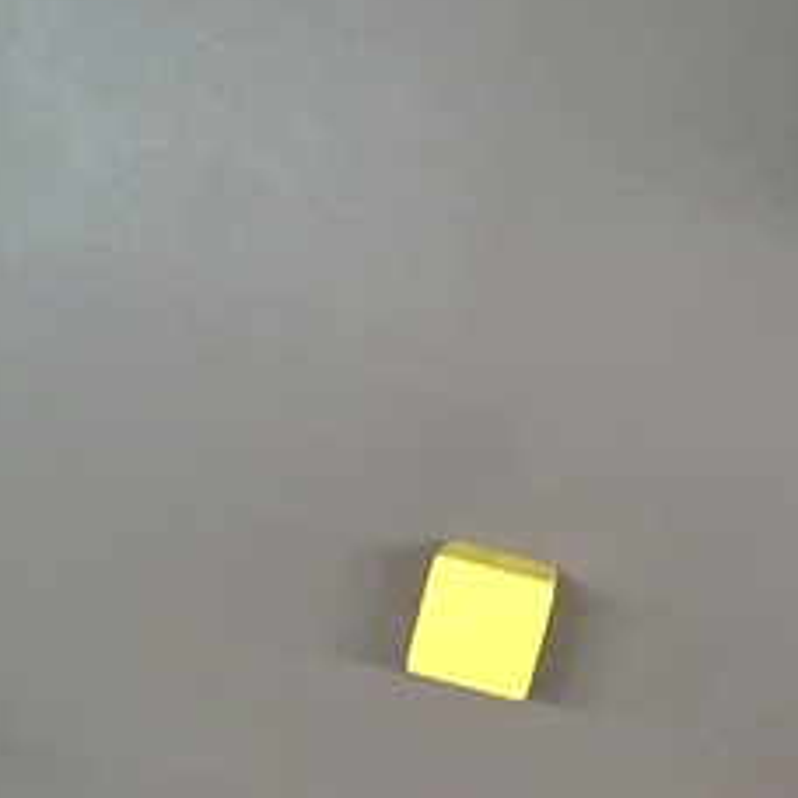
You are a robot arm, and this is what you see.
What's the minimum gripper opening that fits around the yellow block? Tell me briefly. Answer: Just about 50 millimeters.
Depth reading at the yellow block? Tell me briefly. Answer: About 537 millimeters.
